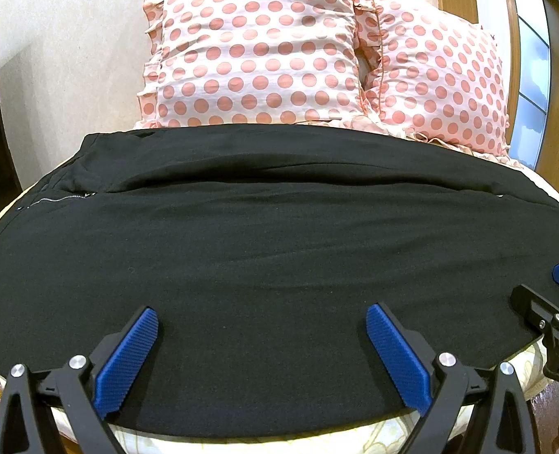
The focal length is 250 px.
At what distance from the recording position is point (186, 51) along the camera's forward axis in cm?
38.0

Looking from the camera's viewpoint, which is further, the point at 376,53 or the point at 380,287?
the point at 376,53

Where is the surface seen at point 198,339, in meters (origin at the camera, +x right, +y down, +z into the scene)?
(-0.037, 0.052, 0.104)

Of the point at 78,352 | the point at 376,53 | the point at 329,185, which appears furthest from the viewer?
the point at 376,53

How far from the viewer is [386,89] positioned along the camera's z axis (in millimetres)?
456

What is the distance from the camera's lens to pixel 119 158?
29.4cm

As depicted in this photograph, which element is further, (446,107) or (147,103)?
(147,103)

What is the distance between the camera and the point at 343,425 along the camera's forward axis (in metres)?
0.074

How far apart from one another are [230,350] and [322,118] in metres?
0.438

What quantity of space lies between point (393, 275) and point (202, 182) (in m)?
0.177

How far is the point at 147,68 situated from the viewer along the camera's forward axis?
1.433 ft

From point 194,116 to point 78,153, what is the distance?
235 mm

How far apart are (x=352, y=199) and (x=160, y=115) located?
431mm

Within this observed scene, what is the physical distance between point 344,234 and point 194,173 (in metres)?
0.145

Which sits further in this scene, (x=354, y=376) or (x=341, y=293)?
(x=341, y=293)

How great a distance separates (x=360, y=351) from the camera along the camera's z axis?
0.331 ft

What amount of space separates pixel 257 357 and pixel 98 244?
14.6cm

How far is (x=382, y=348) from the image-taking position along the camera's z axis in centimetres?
9.3

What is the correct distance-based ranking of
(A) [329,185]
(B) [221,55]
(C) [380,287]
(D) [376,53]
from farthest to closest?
(D) [376,53], (B) [221,55], (A) [329,185], (C) [380,287]

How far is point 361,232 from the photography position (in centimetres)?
17.3

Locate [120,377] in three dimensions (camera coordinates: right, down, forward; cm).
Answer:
(-5.6, 5.3, 6.4)

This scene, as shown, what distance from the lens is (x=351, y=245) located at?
162 mm

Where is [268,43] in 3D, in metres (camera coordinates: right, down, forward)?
(-0.014, -0.345, 0.381)
